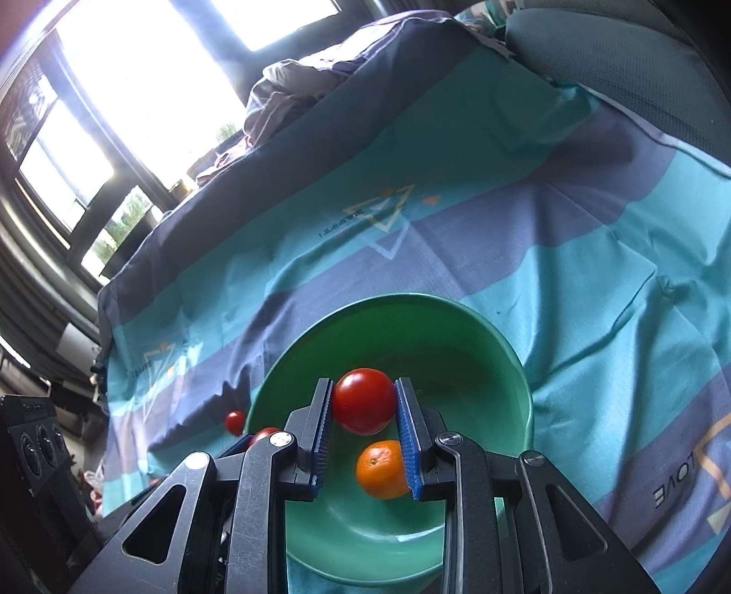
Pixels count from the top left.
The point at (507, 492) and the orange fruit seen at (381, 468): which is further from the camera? The orange fruit seen at (381, 468), by depth.
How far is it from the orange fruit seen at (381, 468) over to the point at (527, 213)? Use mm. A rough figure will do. About 328 mm apart.
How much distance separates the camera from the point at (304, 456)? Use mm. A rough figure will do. Roughly 72 mm.
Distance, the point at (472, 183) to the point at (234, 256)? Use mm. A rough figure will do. Roughly 465 mm.
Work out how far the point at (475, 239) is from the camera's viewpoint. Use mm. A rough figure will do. Estimated at 319 mm.
